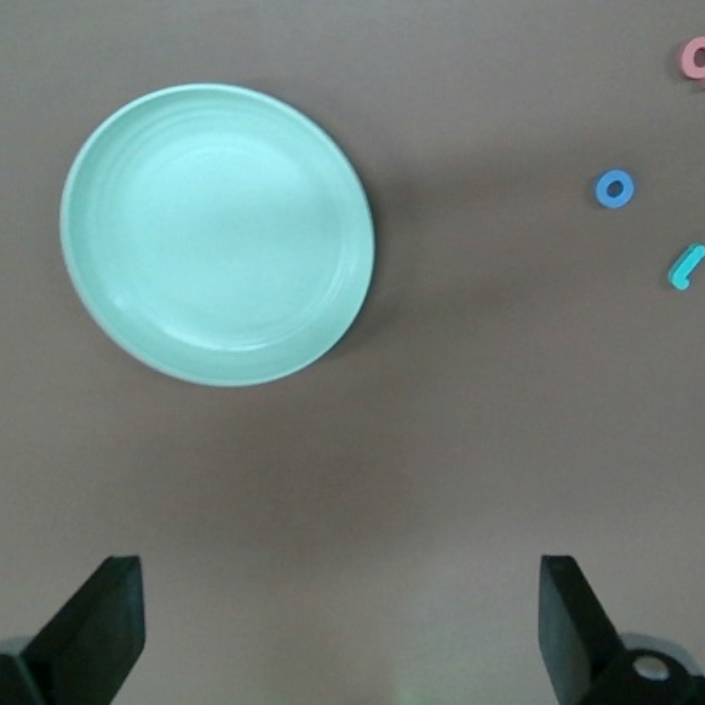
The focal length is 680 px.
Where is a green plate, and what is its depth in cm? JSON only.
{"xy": [216, 223], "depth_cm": 44.4}
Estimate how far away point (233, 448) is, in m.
0.509
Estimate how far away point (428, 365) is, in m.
0.489
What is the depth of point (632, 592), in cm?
56.7
